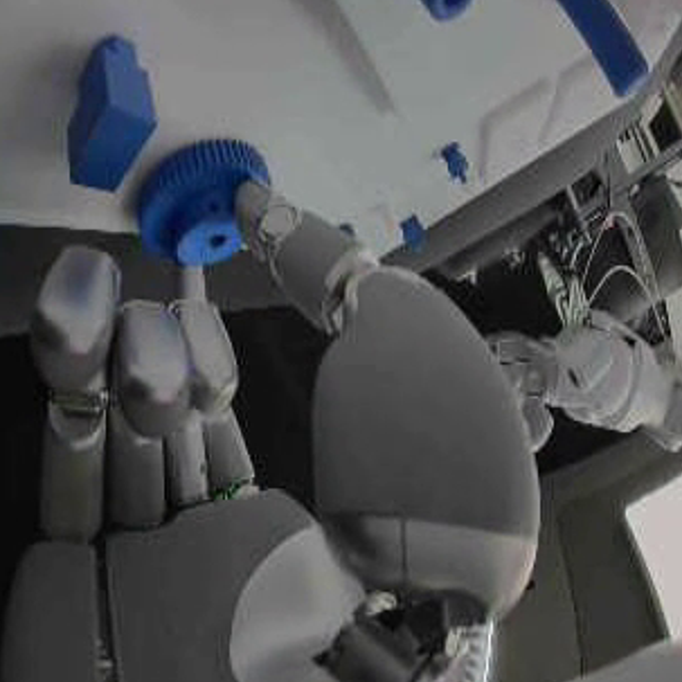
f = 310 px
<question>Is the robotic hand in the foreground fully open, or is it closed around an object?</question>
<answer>Closed around an object</answer>
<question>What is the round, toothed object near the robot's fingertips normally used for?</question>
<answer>Transmitting rotational motion</answer>
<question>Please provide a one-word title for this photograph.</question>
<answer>Robotics</answer>
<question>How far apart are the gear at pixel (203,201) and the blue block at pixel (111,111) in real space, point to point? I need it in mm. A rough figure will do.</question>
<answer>Roughly 61 mm in a straight line.</answer>
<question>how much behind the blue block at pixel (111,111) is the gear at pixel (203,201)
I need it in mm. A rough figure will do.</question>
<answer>The gear at pixel (203,201) sits 60 mm further back.</answer>
